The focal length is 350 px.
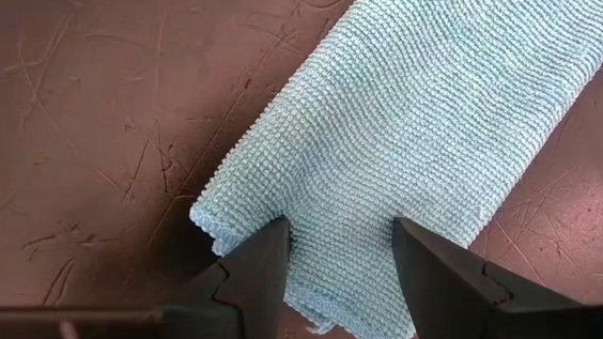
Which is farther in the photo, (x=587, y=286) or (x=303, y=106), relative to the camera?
(x=587, y=286)

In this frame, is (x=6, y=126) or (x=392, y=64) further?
(x=392, y=64)

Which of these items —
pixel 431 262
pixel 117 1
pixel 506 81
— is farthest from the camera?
pixel 506 81

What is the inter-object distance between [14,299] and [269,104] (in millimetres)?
92

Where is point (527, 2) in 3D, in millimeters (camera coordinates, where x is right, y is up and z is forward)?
(81, 60, 122)

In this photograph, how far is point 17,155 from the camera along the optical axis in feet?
0.314

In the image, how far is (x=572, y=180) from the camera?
135 mm

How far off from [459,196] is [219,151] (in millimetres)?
83

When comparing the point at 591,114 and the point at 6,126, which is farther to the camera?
the point at 591,114

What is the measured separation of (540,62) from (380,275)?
96 mm

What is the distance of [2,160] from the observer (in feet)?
0.312

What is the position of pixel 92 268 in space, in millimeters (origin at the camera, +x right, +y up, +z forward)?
(-62, -29, 102)

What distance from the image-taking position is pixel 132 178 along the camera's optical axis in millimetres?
102

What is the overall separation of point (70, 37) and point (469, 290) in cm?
11.7

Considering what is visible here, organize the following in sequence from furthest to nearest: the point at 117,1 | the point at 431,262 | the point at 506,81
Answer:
the point at 506,81 > the point at 117,1 > the point at 431,262

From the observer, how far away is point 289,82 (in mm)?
110

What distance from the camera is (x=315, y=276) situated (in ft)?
0.372

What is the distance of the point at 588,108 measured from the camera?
0.441 feet

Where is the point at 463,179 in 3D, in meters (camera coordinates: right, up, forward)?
(0.057, -0.003, 0.120)

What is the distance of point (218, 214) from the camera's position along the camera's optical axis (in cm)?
10.4

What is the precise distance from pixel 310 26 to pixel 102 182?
7.9cm

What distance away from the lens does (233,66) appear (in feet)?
0.347

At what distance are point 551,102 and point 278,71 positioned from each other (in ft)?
0.323
